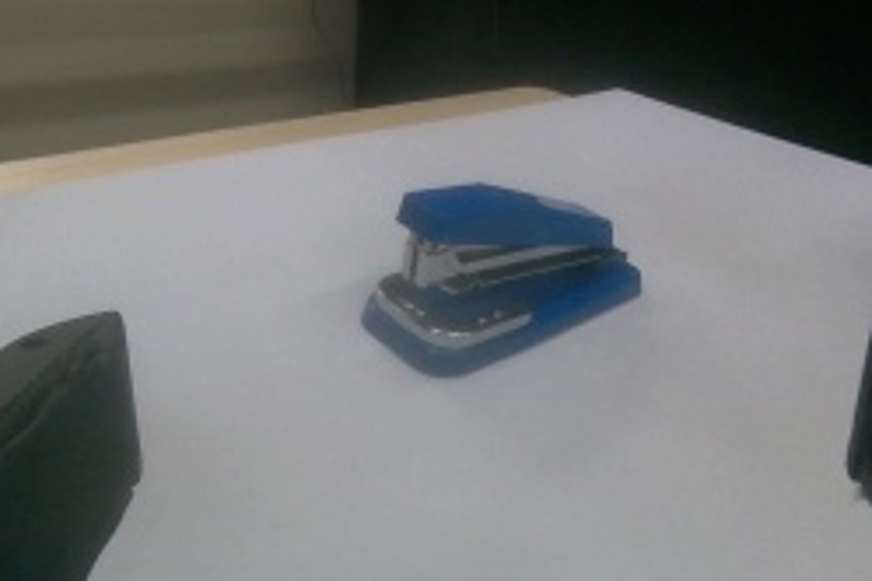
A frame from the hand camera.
(1) I need the 3D location of the blue stapler in the camera's coordinate frame (x right, y forward, z up). What is it in millimetres?
Solution: [41, 318, 10]
